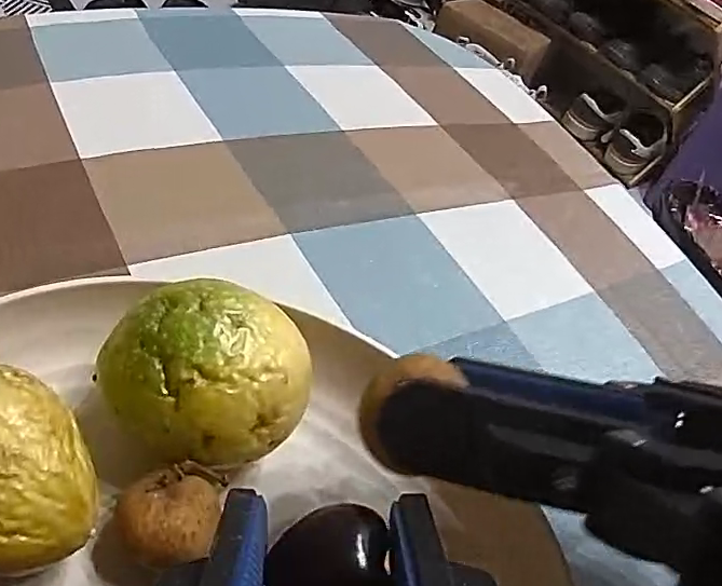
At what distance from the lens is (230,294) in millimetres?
155

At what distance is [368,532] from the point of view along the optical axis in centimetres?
11.5

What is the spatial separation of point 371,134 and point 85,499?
0.814 feet

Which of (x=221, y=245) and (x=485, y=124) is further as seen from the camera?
(x=485, y=124)

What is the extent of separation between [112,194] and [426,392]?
167 millimetres

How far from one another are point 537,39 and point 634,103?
271 mm

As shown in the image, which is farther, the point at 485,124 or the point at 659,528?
the point at 485,124

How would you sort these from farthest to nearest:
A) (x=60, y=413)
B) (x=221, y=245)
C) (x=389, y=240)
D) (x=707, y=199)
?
(x=707, y=199), (x=389, y=240), (x=221, y=245), (x=60, y=413)

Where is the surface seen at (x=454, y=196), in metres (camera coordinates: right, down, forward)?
(0.045, -0.046, 0.314)

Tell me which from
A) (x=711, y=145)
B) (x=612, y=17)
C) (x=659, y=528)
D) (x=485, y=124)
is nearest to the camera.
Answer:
(x=659, y=528)

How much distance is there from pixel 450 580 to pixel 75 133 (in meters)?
0.242

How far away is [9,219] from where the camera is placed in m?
0.215

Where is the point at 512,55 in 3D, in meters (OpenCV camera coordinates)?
(0.341, -0.536, 1.404)

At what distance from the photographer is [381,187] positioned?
0.299m

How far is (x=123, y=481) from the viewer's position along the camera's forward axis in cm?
15.9

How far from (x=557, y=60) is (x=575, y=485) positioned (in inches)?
63.32

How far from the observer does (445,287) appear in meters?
0.265

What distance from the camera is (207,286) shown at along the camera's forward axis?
0.155m

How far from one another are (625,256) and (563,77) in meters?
1.364

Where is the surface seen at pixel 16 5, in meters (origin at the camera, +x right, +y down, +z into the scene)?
(-0.736, -0.641, 1.212)

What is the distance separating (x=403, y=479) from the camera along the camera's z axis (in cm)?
18.7

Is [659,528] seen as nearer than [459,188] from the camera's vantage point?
Yes

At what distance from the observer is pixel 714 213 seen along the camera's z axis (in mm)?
821
